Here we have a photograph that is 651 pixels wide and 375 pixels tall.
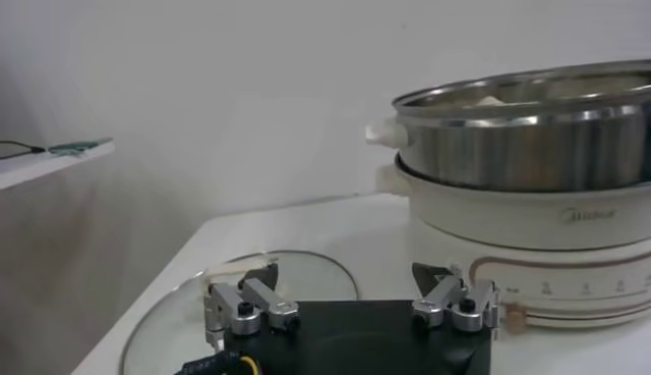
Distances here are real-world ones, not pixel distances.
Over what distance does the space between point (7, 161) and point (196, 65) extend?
14.38 inches

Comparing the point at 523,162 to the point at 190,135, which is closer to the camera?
the point at 523,162

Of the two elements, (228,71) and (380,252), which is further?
(228,71)

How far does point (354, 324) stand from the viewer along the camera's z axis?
15.5 centimetres

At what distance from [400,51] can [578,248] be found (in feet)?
1.587

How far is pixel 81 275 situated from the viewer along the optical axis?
2.727ft

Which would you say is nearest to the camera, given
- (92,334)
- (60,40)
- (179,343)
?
(179,343)

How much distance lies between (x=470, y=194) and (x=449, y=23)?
45.9cm

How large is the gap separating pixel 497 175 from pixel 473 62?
1.482 feet

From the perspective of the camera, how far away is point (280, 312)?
0.154 meters

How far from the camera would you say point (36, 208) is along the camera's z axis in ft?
2.540

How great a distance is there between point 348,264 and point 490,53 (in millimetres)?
488

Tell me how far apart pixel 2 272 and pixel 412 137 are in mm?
1062

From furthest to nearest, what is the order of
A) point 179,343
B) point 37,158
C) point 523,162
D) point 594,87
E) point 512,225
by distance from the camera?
1. point 37,158
2. point 594,87
3. point 179,343
4. point 512,225
5. point 523,162

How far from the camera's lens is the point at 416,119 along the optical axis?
0.333 meters

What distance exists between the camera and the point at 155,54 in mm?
655

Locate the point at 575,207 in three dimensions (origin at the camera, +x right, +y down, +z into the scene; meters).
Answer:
(0.199, 0.013, 0.268)

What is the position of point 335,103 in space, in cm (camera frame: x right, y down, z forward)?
(1.3, -17.6, 67.6)

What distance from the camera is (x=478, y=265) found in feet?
1.071

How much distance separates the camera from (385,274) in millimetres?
454

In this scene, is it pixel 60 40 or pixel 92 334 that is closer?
pixel 60 40

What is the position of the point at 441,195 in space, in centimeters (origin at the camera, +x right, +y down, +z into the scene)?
(11.3, 0.4, 33.2)

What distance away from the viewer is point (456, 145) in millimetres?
298
